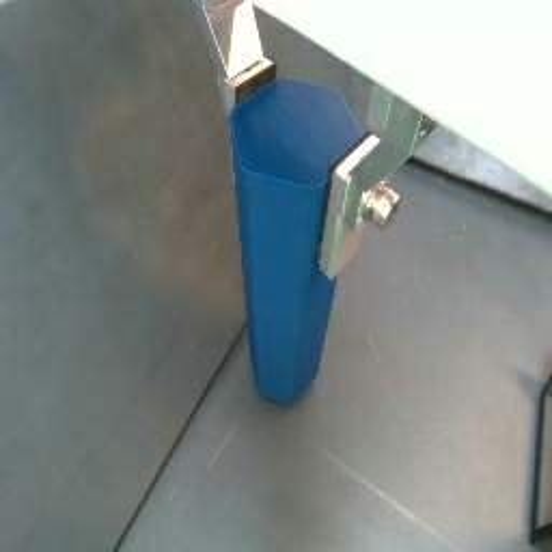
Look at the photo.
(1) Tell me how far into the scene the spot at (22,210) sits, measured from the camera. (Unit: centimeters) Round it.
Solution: 18 centimeters
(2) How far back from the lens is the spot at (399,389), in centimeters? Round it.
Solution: 24 centimeters
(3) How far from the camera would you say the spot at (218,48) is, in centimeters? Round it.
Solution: 13 centimeters
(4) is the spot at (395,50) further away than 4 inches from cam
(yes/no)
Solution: No
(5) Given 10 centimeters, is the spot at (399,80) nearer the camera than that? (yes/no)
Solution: Yes
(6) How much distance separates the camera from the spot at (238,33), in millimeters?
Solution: 132 millimeters
